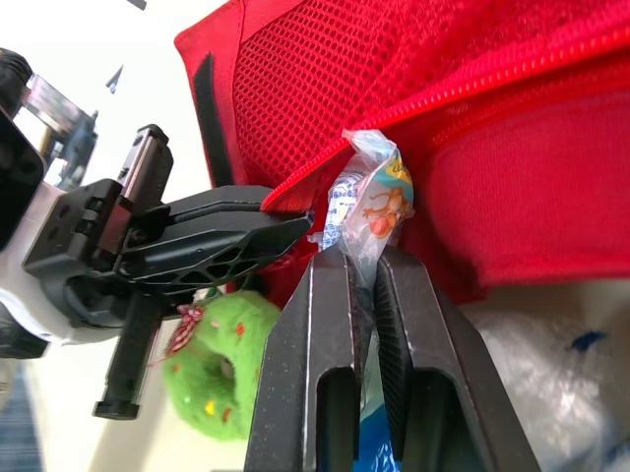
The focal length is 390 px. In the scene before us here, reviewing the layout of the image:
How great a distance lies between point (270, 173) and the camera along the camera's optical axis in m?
0.15

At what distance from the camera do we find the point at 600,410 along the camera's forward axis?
0.248ft

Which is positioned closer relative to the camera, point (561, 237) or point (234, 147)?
point (561, 237)

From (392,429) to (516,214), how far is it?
4.9 cm

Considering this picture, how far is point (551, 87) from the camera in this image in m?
0.07

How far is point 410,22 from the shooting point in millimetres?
106

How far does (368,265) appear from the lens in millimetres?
84

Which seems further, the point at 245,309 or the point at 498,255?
the point at 245,309

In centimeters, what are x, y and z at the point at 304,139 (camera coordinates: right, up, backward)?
(-0.4, 3.5, -13.6)

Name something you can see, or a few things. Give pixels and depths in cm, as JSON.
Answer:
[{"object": "packet", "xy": [370, 203], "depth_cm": 8.6}]

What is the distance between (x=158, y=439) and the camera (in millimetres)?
185

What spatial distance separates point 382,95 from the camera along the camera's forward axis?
0.11 m

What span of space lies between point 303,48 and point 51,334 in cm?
14.3

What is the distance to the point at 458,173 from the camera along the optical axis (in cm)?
9.0

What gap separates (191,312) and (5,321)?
2.83 inches

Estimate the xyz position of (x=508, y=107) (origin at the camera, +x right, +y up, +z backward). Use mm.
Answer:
(40, 27, -79)

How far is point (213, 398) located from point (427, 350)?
119 millimetres
